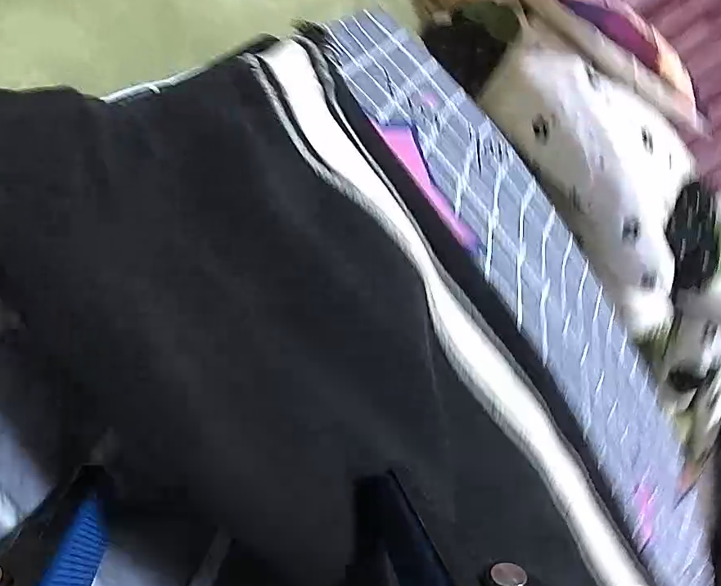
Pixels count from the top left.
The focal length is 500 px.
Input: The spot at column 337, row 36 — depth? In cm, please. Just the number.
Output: 37.2
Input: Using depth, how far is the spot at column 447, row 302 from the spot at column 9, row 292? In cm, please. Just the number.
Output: 19.9
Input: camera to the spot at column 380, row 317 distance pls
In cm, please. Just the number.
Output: 15.4
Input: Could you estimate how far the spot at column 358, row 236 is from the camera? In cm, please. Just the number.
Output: 16.9
